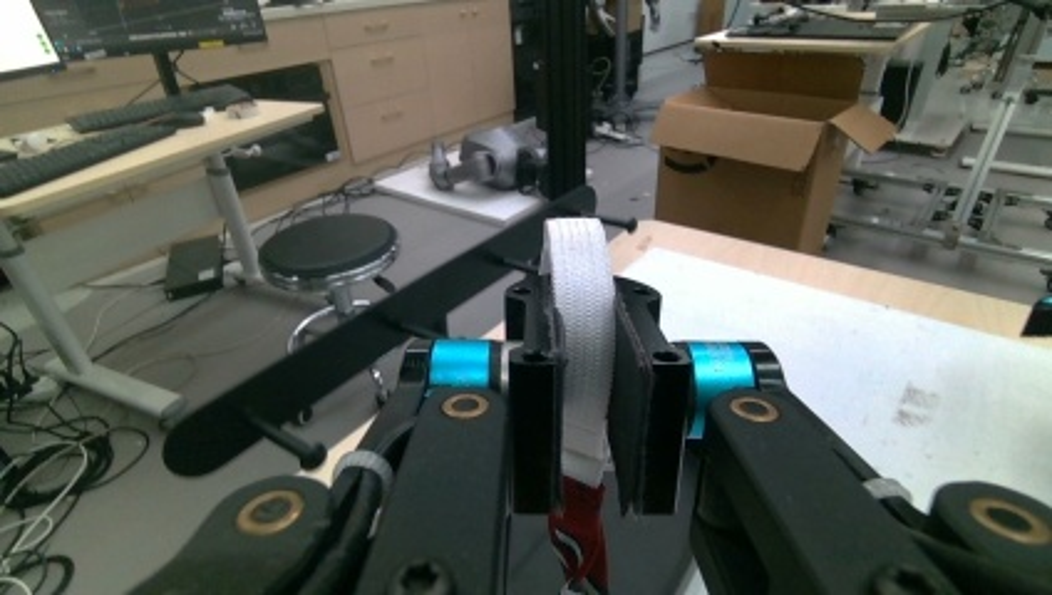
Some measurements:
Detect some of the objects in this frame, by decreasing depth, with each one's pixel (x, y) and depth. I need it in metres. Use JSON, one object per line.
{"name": "wooden drawer cabinet", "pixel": [467, 43], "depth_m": 3.176}
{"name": "wooden drawer cabinet", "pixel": [390, 125], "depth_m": 2.922}
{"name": "wooden drawer cabinet", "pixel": [370, 73], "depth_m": 2.733}
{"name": "wooden drawer cabinet", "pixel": [289, 43], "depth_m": 2.365}
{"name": "white desk", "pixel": [718, 40], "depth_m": 1.846}
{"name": "black keyboard", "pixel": [832, 28], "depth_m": 1.812}
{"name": "cardboard box", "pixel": [755, 154], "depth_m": 1.605}
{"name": "black keyboard", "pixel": [222, 95], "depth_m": 1.541}
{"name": "white desk", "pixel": [55, 261], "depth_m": 1.369}
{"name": "black round stool", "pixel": [328, 256], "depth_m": 1.194}
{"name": "black keyboard", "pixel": [21, 174], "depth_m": 1.022}

